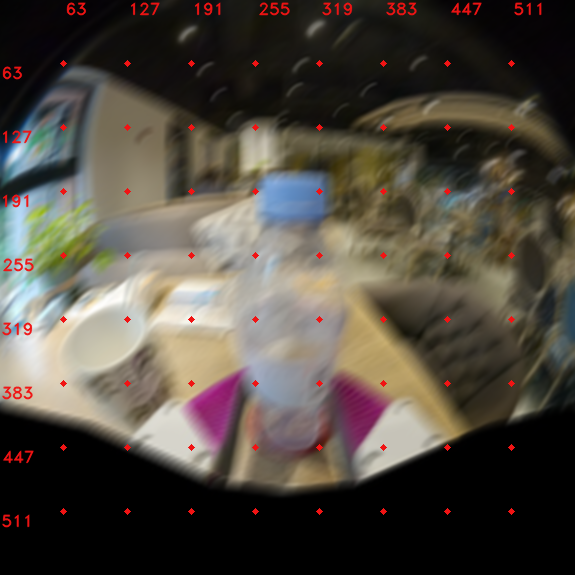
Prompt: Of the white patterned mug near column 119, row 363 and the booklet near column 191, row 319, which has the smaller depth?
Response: The white patterned mug

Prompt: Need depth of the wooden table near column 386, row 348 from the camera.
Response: 0.31 metres

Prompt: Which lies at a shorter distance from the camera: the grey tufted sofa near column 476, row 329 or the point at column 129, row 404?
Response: The point at column 129, row 404

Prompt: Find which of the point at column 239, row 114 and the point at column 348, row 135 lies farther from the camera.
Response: The point at column 348, row 135

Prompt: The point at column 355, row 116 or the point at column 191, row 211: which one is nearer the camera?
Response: The point at column 191, row 211

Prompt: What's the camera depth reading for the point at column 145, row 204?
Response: 2.31 metres

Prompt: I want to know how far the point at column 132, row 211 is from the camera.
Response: 1.25 metres

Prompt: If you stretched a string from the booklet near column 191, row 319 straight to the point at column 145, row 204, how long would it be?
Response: 2.81 metres

